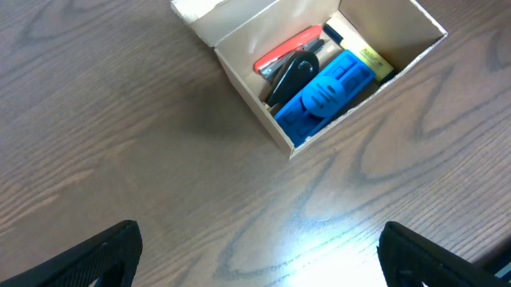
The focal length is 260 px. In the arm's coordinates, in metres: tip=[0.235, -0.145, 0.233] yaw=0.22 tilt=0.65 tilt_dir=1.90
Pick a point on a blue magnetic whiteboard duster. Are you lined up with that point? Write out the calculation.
Blue magnetic whiteboard duster: at (318, 102)
Spot straight below the gripper: (271, 205)
Error right in the image ≈ 0.058 m
Error up in the image ≈ 0.126 m
Image right, in the arm's axes = (cos(yaw), sin(yaw)) = (cos(0.22), sin(0.22)) = (0.976, 0.218)
Image up, in the arm's axes = (-sin(yaw), cos(yaw)) = (-0.218, 0.976)
Move = error right · image right + error up · image up = 0.058 · (0.976, 0.218) + 0.126 · (-0.218, 0.976) = (0.029, 0.136) m
Target = tip + move = (0.235, -0.145) + (0.029, 0.136) = (0.264, -0.009) m
Length of the move = √(0.029² + 0.136²) = 0.139 m
Lined up (within 0.02 m)? 0.139 ≥ 0.02, so no
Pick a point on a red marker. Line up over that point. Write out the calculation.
Red marker: at (311, 33)
Spot straight below the gripper: (271, 205)
Error right in the image ≈ 0.055 m
Error up in the image ≈ 0.227 m
Image right, in the arm's axes = (cos(yaw), sin(yaw)) = (cos(0.22), sin(0.22)) = (0.976, 0.218)
Image up, in the arm's axes = (-sin(yaw), cos(yaw)) = (-0.218, 0.976)
Move = error right · image right + error up · image up = 0.055 · (0.976, 0.218) + 0.227 · (-0.218, 0.976) = (0.004, 0.234) m
Target = tip + move = (0.235, -0.145) + (0.004, 0.234) = (0.239, 0.089) m
Length of the move = √(0.004² + 0.234²) = 0.234 m
Lined up before moving (within 0.02 m)? 0.234 ≥ 0.02, so no
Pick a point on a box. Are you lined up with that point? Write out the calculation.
Box: at (242, 27)
Spot straight below the gripper: (271, 205)
Error right in the image ≈ -0.027 m
Error up in the image ≈ 0.184 m
Image right, in the arm's axes = (cos(yaw), sin(yaw)) = (cos(0.22), sin(0.22)) = (0.976, 0.218)
Image up, in the arm's axes = (-sin(yaw), cos(yaw)) = (-0.218, 0.976)
Move = error right · image right + error up · image up = -0.027 · (0.976, 0.218) + 0.184 · (-0.218, 0.976) = (-0.066, 0.174) m
Target = tip + move = (0.235, -0.145) + (-0.066, 0.174) = (0.169, 0.029) m
Length of the move = √((-0.066)² + 0.174²) = 0.186 m
Lined up (within 0.02 m)? 0.186 ≥ 0.02, so no
